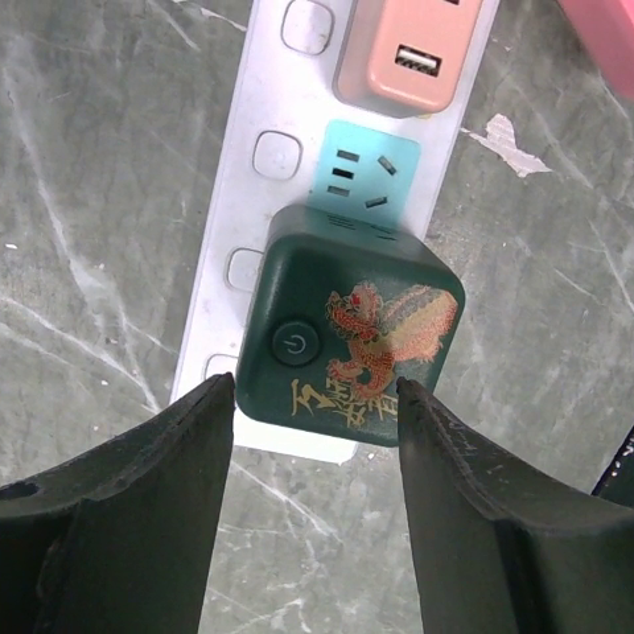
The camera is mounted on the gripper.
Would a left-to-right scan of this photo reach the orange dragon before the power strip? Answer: no
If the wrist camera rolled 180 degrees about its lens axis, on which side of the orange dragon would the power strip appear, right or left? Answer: right
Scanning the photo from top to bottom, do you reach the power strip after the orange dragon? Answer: no
